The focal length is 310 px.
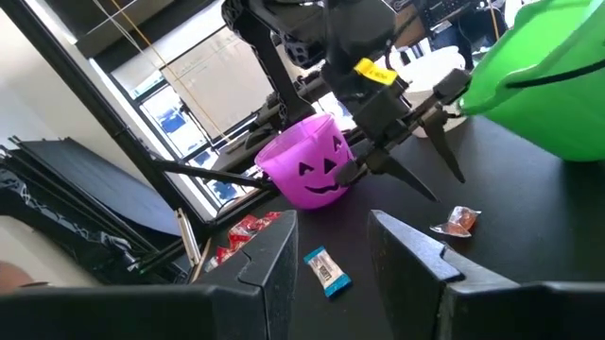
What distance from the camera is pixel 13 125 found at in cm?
269.4

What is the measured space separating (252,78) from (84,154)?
187.5 centimetres

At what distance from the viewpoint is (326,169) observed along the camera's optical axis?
1.712 feet

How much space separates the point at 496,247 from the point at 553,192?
0.289 ft

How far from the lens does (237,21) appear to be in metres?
0.541

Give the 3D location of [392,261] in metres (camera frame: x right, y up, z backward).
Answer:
(0.023, -0.024, -0.082)

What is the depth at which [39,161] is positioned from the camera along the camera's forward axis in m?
2.351

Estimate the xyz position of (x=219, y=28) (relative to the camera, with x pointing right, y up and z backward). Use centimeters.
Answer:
(-88.0, 145.0, -313.1)

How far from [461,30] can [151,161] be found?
2494 millimetres

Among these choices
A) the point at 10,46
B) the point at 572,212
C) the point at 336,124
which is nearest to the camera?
the point at 572,212

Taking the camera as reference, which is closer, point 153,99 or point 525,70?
point 525,70

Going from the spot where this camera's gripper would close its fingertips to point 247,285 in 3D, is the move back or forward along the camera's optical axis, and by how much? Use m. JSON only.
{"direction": "back", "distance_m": 0.052}

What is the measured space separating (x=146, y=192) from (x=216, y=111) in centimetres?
119.1

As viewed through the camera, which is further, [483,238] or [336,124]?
[336,124]

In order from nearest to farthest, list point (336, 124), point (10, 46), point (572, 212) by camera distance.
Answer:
point (572, 212) → point (336, 124) → point (10, 46)

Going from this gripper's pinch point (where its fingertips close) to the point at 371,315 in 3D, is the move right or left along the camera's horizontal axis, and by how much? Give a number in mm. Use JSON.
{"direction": "right", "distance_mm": 55}

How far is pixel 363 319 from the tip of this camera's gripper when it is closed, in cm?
24.3

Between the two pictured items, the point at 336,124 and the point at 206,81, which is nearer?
the point at 336,124

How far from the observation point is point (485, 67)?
0.355 metres

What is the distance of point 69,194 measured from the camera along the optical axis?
7.849 feet

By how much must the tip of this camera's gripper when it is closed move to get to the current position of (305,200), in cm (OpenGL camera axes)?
(-1.0, -3.7, -45.1)

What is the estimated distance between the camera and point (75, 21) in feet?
10.353

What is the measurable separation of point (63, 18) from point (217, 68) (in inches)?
66.77

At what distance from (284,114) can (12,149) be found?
8.734ft

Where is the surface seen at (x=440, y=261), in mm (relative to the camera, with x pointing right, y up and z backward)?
(30, -20, -67)

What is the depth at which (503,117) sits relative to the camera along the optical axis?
0.317m

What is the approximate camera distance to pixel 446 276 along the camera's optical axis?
6.1 cm
